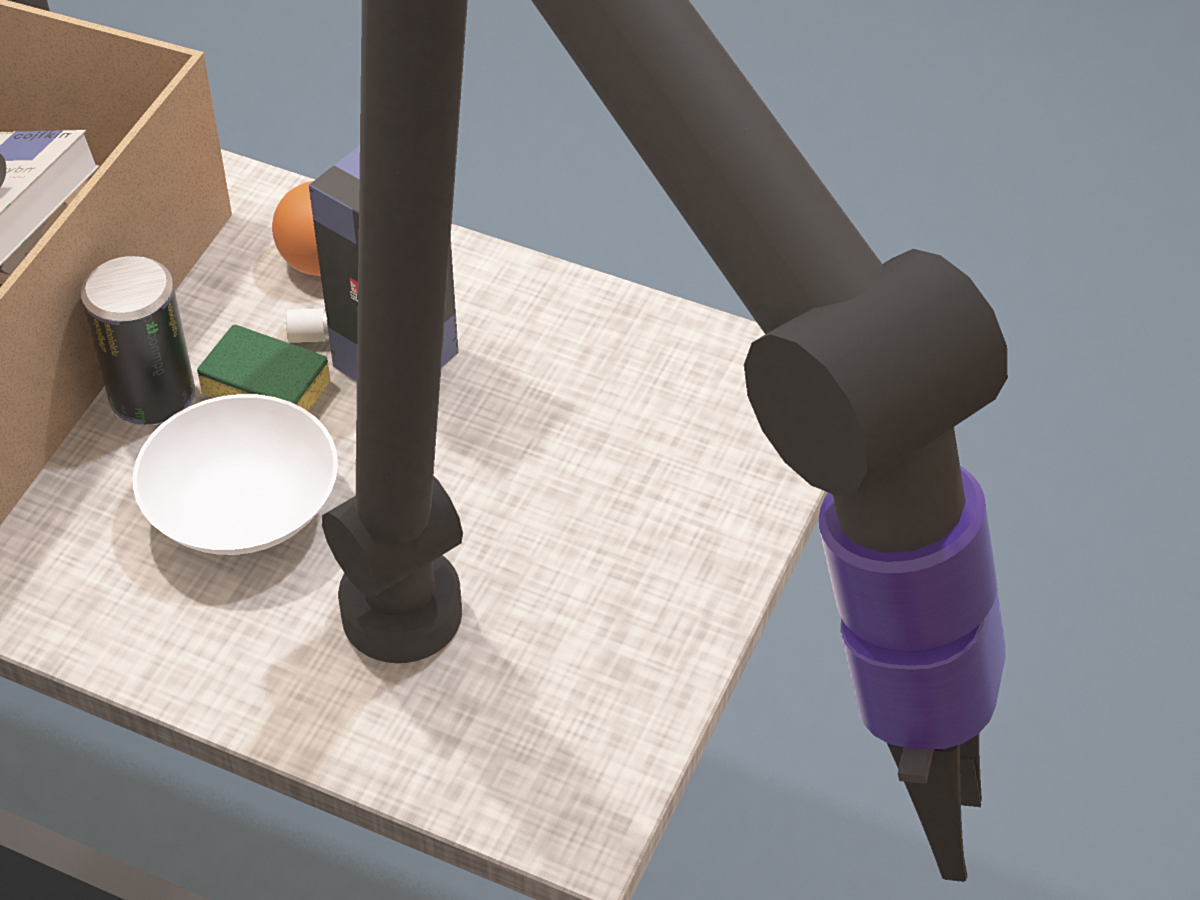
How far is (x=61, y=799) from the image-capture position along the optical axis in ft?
7.121

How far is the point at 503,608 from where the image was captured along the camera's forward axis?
4.723 ft

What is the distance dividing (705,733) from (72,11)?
2.070 meters

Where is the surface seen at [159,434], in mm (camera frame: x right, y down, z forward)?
(-323, -11, 1490)

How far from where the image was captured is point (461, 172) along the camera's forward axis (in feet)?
9.274

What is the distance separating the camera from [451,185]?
41.54 inches

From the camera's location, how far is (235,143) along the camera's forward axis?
2.863m

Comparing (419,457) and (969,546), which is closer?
(969,546)

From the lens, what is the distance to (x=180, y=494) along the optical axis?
4.902 feet

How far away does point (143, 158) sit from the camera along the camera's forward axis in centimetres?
153.2

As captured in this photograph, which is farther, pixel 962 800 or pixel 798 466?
pixel 962 800

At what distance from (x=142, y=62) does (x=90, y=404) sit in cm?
27.4

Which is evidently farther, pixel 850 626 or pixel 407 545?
pixel 407 545

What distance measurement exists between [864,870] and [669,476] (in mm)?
766

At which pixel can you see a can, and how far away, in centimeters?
(138, 339), 147.5 centimeters

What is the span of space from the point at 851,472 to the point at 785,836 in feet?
4.891

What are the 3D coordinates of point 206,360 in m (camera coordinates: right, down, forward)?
(-0.301, -0.068, 1.556)

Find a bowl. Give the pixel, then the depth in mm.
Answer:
[235, 473], 1514 mm

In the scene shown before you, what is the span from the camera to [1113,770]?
7.226 ft
